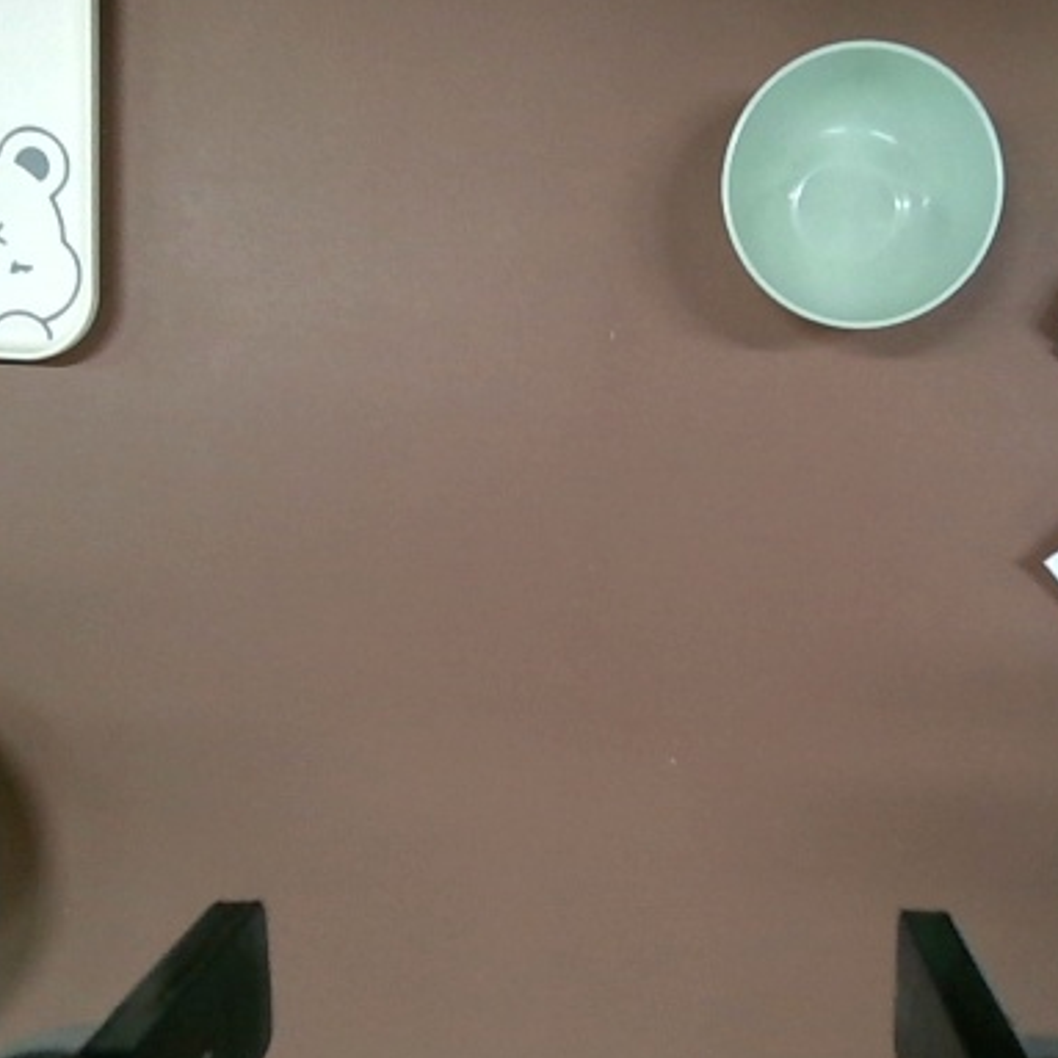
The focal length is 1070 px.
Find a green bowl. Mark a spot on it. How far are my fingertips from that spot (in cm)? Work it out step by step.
Where the fingertips would meet: pixel (591, 935), depth ≈ 16.4 cm
Green bowl: pixel (866, 167), depth ≈ 49.6 cm
Forward = object depth - fingertip depth = 49.6 - 16.4 = 33.2 cm
Right of the fingertips ≈ 10.6 cm
Down from the fingertips ≈ -23.6 cm
Distance = √(forward² + right² + down²) = √(33.2² + 10.6² + (-23.6)²) = 42.1 cm
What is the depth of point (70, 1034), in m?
0.569
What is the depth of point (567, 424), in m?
0.526
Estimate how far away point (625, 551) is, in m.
0.533
